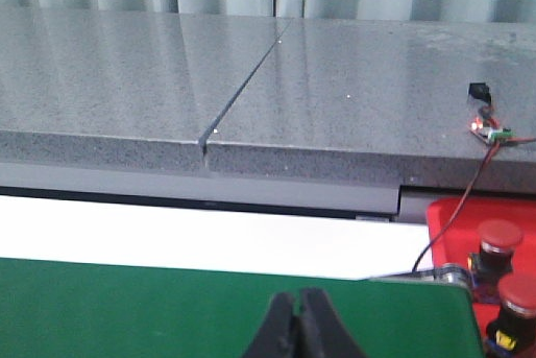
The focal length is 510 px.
Measuring x from the photo's centre, increasing to the left, is the red button at (504, 234)'s horizontal error negative or positive?
Answer:
Negative
Which half of the photo should I crop off to keep the red button at (504, 234), left or right?
Answer:
Left
